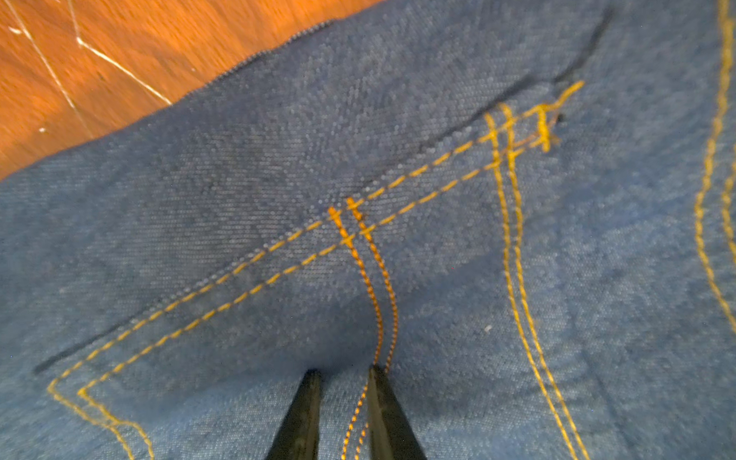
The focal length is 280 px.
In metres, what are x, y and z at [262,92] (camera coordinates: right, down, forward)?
(-0.032, -0.039, 0.081)

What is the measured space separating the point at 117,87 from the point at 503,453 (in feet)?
0.573

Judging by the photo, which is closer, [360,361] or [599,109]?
[599,109]

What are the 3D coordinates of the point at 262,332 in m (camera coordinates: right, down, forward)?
(-0.036, 0.032, 0.091)

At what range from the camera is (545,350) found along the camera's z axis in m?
0.097

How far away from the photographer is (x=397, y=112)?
0.262 feet

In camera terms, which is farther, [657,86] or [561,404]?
[561,404]

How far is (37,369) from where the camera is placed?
0.293 feet

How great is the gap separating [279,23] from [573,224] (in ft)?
0.341

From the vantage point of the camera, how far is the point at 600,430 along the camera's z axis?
0.098 meters

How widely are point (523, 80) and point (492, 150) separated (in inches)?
0.71

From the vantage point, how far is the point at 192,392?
9.6cm

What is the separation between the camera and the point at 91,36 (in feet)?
0.267

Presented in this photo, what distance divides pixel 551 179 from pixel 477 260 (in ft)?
0.095

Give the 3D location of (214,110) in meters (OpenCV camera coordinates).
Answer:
(-0.047, -0.034, 0.082)

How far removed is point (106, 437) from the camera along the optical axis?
99 millimetres

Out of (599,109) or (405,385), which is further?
(405,385)

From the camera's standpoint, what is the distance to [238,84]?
81 mm

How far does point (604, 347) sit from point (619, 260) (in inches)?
1.05

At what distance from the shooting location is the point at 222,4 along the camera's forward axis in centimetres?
8.1

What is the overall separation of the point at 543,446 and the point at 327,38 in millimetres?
141
